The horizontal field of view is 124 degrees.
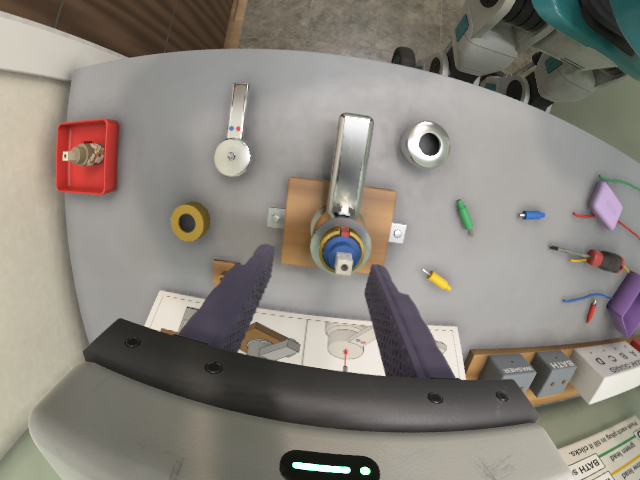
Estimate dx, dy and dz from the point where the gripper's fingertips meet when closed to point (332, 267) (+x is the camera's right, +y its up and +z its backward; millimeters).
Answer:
(9, 0, -21)

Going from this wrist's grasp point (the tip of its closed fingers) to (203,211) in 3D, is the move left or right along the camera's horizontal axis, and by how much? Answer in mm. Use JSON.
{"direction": "left", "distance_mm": 138}

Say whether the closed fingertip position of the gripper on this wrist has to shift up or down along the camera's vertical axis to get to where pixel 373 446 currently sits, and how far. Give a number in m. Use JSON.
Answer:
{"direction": "down", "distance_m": 0.021}

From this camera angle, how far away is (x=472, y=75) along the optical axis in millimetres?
567

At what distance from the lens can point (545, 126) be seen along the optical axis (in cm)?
30.0

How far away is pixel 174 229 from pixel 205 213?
44 millimetres

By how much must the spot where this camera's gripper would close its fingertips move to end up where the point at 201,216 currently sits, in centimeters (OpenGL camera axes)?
(-13.7, 4.9, -11.5)

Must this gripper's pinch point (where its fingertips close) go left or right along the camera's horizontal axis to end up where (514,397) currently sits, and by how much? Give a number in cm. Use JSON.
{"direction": "right", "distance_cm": 5.9}

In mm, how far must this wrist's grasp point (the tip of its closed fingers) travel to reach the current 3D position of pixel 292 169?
160

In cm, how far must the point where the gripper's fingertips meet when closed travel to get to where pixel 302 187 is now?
13.5

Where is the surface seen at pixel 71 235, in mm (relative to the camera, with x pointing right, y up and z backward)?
(-396, 7, -355)

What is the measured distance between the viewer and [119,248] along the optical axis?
1.176ft

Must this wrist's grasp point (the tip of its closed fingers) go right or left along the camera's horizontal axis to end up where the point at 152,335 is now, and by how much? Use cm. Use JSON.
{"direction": "left", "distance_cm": 4.7}

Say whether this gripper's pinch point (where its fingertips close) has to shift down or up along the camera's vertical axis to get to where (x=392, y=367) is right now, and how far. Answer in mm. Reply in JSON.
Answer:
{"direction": "down", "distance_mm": 34}

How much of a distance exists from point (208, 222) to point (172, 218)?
45 millimetres

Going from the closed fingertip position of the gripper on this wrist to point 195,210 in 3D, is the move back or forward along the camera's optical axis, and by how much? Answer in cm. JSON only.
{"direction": "forward", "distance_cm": 11.3}

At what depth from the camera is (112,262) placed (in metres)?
0.36

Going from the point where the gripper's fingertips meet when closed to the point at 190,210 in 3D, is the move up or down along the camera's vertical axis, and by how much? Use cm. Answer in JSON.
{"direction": "up", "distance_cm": 5.6}

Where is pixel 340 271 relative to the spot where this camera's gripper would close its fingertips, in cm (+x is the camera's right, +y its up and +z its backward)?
(1.4, -0.1, -0.3)

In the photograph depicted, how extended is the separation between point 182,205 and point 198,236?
0.04 meters
